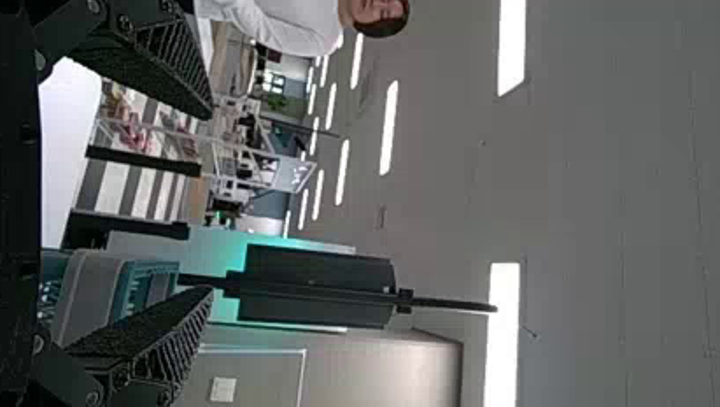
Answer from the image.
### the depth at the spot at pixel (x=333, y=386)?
2.33 m

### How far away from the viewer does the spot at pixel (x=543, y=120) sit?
2.25 m

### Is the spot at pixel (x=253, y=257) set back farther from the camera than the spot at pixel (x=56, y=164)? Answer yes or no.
Yes

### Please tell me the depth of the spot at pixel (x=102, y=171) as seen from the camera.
3.02 m

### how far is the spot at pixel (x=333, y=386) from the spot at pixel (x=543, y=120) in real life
2.06 m

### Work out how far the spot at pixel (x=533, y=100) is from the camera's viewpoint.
2.36 m

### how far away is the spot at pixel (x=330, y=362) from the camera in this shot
2.35 m

